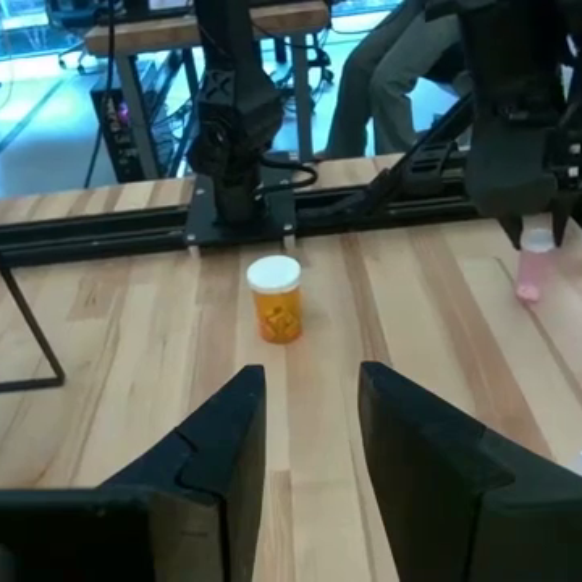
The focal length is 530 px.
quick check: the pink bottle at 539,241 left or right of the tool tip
Right, no doubt.

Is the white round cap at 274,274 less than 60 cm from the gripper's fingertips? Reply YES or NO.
YES

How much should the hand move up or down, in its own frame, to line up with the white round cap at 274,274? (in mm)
Move the gripper 77 mm down.

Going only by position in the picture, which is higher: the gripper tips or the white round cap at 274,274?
The white round cap at 274,274 is higher in the picture.

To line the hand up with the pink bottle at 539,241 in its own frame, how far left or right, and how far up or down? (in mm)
Move 210 mm right and 46 mm down.

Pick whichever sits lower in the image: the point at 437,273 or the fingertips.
The fingertips are lower in the image.

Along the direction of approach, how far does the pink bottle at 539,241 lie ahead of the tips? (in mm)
Looks like 311 mm.

